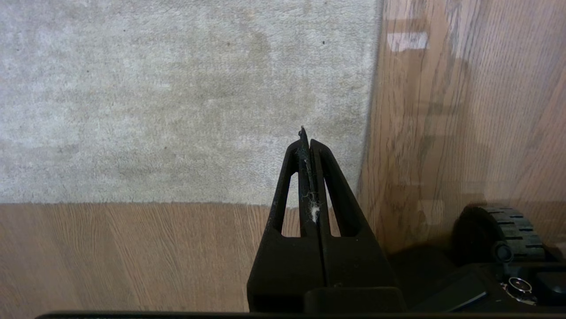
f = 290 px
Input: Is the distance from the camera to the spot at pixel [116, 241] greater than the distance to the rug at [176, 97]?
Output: Yes
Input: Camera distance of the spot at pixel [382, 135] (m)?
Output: 0.48 meters
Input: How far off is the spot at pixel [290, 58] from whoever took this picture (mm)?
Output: 427 millimeters
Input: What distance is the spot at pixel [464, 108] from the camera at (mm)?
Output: 456 millimeters
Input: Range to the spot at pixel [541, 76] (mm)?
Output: 432 millimeters
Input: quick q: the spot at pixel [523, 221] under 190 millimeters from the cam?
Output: No
